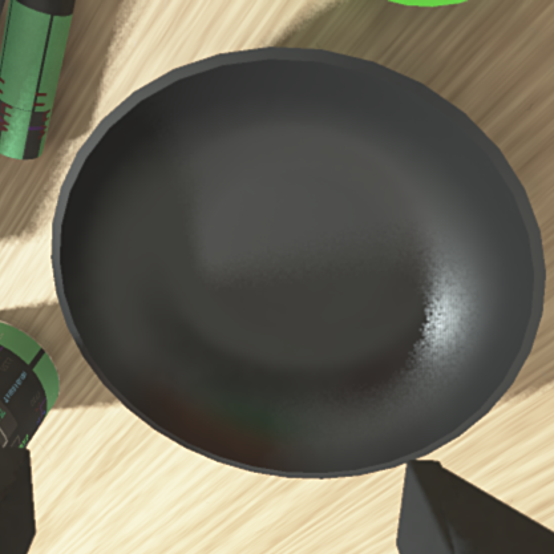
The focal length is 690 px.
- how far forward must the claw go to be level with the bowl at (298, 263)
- Something like 112 millimeters.
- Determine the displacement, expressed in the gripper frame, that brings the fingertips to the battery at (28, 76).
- 59 millimeters left, 80 millimeters up and 101 millimeters forward in the gripper frame.
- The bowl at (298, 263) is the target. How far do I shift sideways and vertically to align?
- Approximately 26 millimeters right and 19 millimeters up.
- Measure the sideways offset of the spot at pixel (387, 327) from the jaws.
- It's 58 millimeters right.
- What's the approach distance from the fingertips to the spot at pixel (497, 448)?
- Approximately 118 millimeters.
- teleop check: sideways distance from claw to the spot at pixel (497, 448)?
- It comes to 107 millimeters right.
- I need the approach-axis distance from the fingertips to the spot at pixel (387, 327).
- 110 millimeters ahead.
